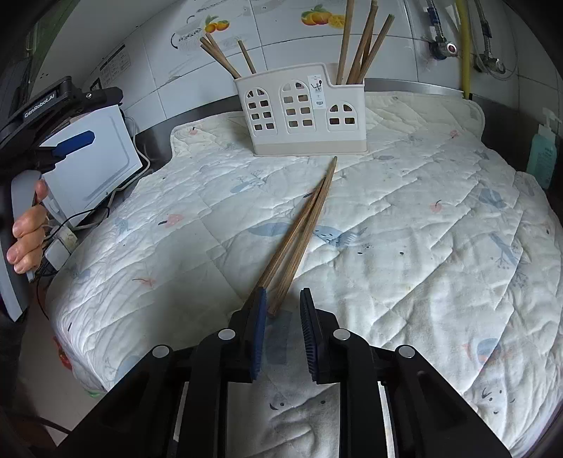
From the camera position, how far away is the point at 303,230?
0.603ft

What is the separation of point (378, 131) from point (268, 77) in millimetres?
241

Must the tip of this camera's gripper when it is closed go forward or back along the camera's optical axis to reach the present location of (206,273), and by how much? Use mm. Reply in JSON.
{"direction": "forward", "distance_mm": 42}

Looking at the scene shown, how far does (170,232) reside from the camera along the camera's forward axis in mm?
230

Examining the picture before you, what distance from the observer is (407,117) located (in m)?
0.336

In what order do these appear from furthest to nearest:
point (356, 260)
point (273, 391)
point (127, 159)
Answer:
1. point (127, 159)
2. point (356, 260)
3. point (273, 391)

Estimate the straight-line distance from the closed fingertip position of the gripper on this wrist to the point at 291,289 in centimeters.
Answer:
1.6

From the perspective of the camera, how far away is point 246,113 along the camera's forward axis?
1.009 feet

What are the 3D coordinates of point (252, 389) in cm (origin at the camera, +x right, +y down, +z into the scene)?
(-1.5, 8.1, 9.7)

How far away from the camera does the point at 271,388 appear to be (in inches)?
3.77

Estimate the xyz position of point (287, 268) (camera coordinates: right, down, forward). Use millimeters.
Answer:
(5, 21, 155)

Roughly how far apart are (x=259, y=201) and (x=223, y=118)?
1.121 ft

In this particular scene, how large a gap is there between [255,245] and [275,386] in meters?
0.116

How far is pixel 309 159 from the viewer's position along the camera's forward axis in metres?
0.303

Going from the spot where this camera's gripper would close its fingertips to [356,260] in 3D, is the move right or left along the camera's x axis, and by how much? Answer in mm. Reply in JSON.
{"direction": "right", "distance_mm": 54}

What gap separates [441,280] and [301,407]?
0.390 ft

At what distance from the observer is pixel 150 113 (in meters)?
0.498

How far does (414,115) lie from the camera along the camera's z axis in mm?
328

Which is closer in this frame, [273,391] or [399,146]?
[273,391]

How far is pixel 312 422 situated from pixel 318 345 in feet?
0.163

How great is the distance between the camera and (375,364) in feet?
0.214

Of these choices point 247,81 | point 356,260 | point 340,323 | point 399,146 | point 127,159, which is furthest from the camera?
point 127,159

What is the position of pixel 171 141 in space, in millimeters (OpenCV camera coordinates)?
(-309, -277, 513)

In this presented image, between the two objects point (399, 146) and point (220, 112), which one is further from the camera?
point (220, 112)

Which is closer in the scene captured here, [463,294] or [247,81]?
[463,294]

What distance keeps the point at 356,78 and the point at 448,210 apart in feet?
0.675

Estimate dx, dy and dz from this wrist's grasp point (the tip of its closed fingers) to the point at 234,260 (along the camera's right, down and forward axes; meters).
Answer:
(-0.039, -0.020, 0.047)
